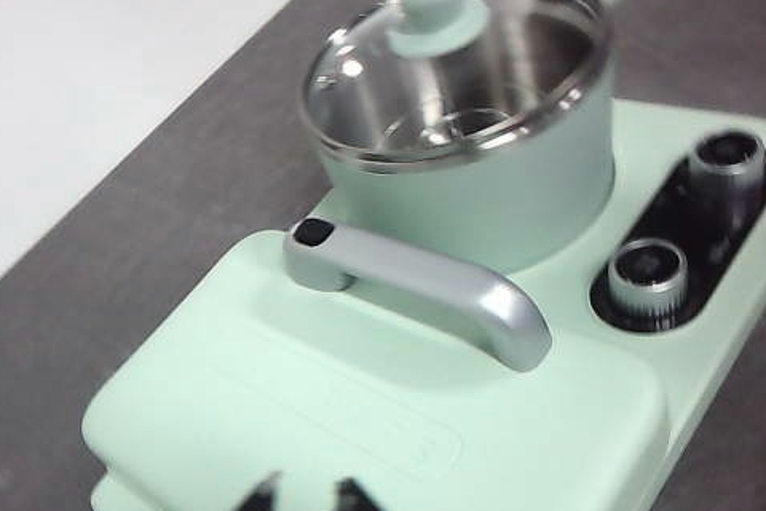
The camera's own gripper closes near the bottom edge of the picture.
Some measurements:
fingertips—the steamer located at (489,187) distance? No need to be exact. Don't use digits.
Ten inches.

